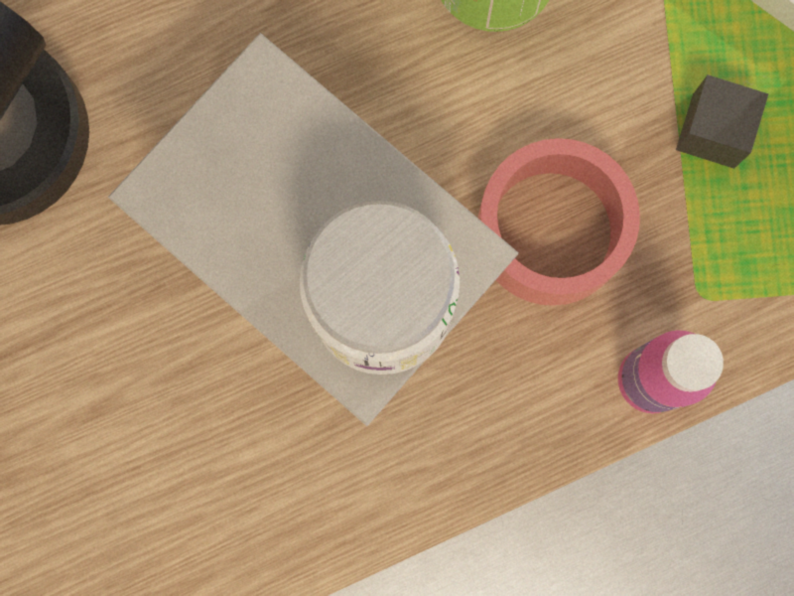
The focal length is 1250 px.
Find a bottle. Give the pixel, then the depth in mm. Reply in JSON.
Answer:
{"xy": [670, 372], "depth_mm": 667}

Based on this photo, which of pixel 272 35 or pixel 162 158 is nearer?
pixel 162 158

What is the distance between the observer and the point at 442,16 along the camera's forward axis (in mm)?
819

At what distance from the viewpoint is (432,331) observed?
554 mm

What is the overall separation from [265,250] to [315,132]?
68 millimetres

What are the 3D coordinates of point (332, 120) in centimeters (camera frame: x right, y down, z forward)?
(-3.4, -9.3, 65.4)

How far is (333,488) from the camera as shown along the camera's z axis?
77.5cm

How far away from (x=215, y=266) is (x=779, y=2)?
40.8 cm

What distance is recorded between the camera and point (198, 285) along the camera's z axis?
31.26 inches

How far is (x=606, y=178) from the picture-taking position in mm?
759

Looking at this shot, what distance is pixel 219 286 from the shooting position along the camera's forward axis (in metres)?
0.642

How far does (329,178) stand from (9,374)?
273mm

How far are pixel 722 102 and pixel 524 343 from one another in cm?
19.1

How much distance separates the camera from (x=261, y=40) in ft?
2.168

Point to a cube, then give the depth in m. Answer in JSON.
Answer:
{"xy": [722, 121], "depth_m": 0.766}

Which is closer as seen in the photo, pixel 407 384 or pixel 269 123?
pixel 269 123

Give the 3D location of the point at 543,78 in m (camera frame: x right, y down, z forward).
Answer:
(0.095, -0.142, 0.812)

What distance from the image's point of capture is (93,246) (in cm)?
79.8
